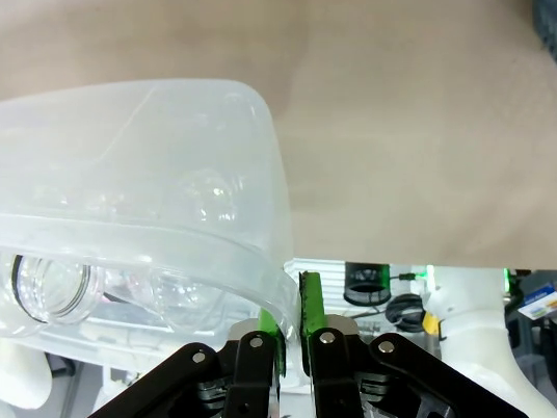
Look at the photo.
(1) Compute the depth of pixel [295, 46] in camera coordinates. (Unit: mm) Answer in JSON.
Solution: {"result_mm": 240}
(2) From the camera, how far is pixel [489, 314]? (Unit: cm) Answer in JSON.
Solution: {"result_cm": 47.7}
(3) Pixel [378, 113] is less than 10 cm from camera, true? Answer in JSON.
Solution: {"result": false}
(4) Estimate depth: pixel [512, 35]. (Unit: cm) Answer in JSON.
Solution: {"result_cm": 20.3}
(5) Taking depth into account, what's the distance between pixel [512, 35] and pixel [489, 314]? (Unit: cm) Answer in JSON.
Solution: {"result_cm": 41.3}
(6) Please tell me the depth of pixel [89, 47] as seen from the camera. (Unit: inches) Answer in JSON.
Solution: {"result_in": 9.9}
